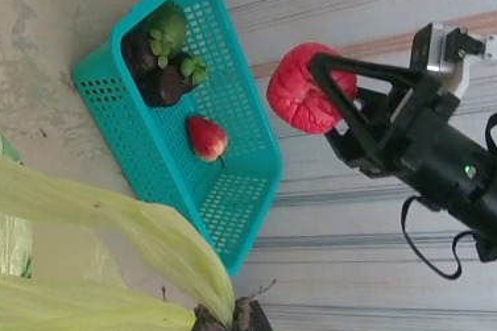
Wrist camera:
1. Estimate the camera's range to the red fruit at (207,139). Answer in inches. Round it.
Somewhere near 30 in.
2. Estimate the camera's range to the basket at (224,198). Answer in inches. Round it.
Somewhere near 31 in.
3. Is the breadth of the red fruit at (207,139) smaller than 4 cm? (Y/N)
N
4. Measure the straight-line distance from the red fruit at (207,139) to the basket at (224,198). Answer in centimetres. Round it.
That's roughly 10 cm.
